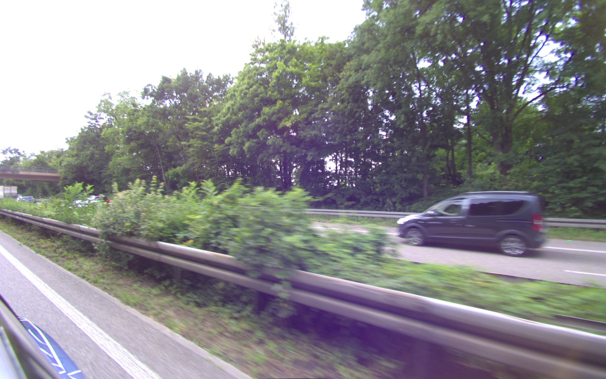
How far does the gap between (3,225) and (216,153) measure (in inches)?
672

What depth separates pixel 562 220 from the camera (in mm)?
8167

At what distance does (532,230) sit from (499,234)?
0.79 metres

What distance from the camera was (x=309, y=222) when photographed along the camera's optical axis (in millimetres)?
20247

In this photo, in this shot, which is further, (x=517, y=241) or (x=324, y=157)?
(x=324, y=157)

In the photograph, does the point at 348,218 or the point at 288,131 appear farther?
the point at 288,131

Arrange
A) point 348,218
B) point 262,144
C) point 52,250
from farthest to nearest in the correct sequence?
1. point 262,144
2. point 52,250
3. point 348,218

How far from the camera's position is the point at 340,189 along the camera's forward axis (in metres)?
23.4

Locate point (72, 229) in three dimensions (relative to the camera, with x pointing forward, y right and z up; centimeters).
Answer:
(767, -550, -96)

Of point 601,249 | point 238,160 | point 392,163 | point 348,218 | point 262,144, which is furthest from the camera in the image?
point 238,160

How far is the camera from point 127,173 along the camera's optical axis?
170ft

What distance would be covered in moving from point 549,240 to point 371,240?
540 centimetres

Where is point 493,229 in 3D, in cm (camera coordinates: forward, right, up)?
(912, 565, -116)

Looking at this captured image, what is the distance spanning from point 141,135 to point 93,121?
2409 centimetres

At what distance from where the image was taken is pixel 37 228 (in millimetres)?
11916

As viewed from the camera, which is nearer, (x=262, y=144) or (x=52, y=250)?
(x=52, y=250)

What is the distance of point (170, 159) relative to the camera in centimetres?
4478

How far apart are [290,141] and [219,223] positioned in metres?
18.2

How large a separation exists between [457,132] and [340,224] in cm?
1732

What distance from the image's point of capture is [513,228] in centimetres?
882

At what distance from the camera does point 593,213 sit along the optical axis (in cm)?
783

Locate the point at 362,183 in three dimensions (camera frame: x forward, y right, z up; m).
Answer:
(21.52, 4.40, 0.35)

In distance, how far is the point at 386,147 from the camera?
69.3 ft
